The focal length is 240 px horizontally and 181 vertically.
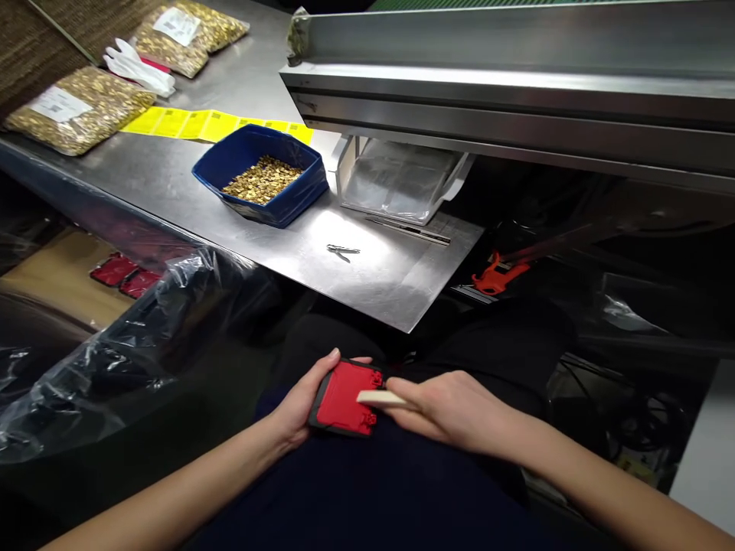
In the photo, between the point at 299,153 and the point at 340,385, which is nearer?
the point at 340,385

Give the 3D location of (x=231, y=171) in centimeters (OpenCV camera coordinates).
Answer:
(-24.1, -24.4, 42.7)

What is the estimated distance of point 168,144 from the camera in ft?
1.546

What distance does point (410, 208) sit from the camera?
42.5 cm

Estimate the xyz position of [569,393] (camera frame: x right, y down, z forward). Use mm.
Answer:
(757, 586, 922)

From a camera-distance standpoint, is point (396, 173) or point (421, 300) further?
point (396, 173)

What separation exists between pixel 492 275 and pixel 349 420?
0.411m

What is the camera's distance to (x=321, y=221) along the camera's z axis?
43.2 centimetres

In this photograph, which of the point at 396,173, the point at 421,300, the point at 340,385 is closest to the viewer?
the point at 340,385

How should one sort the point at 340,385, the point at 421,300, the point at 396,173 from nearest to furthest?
1. the point at 340,385
2. the point at 421,300
3. the point at 396,173

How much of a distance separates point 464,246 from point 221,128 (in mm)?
557

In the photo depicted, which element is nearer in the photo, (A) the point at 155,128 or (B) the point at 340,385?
(B) the point at 340,385

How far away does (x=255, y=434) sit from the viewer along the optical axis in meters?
0.264

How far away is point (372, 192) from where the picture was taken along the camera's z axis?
0.441 meters

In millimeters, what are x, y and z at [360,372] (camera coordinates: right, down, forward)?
(-8, 170, 322)

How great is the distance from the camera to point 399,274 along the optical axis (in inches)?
16.26

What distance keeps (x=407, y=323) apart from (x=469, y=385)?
0.148 m

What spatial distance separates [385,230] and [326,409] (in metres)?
0.357

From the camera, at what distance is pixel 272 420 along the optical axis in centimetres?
27.1

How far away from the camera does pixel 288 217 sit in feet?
1.336

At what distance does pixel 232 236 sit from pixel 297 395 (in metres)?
0.339

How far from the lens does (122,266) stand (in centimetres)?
54.1

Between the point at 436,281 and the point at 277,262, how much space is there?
27.2 centimetres
